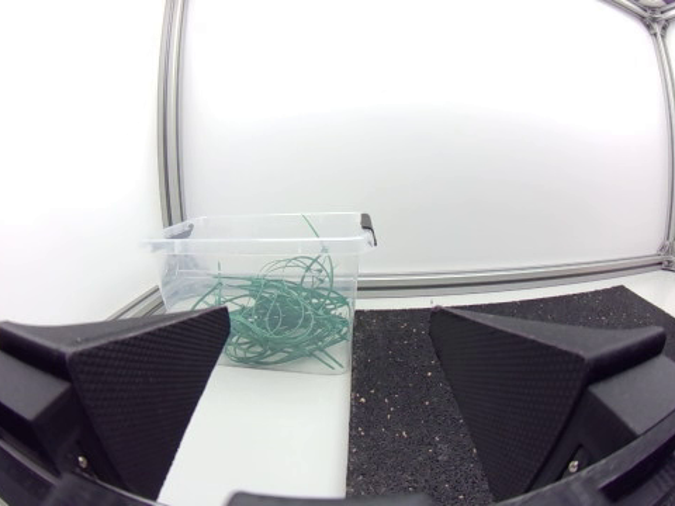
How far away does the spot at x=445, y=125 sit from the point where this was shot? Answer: 560 millimetres
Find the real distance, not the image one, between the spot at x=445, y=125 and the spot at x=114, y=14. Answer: 656 millimetres
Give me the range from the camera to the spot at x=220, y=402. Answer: 315 millimetres
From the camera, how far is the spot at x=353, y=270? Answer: 322 millimetres
